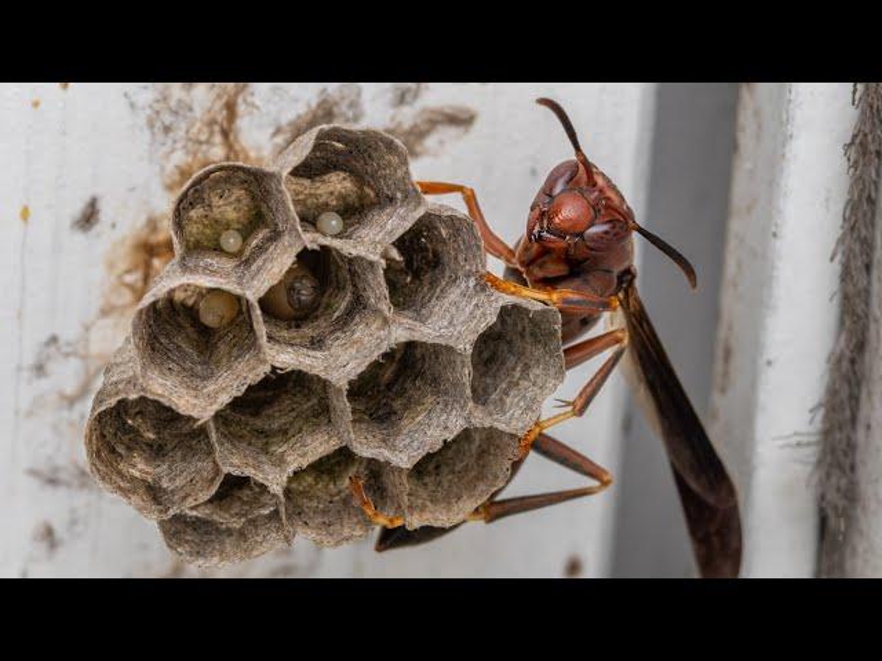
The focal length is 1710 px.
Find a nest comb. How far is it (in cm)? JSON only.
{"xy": [321, 369], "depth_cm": 7.5}
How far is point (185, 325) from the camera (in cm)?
7.9
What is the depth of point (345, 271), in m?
0.08
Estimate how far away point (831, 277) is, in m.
0.09
